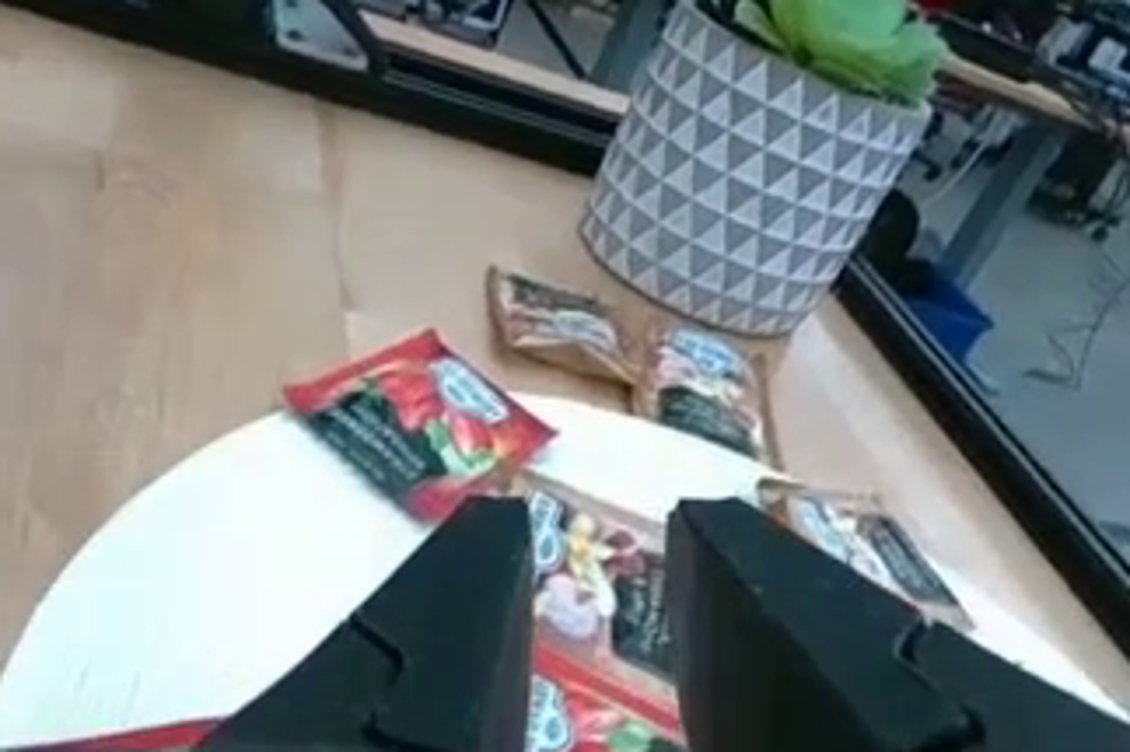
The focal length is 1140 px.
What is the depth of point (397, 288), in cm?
45.4
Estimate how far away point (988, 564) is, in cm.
44.5
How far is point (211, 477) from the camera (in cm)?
31.8
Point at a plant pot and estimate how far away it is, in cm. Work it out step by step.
Location: (750, 169)
Edges: (625, 127), (859, 237)
Size in pixels = sqrt((859 - 625)^2 + (237 - 127)^2) = 259 px
True size ≈ 12.0 cm
Distance from the camera = focal length * true size / size in pixels = 1140 * 12.0 / 259 = 52.8 cm
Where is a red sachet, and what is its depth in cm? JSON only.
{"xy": [418, 421], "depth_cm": 36.7}
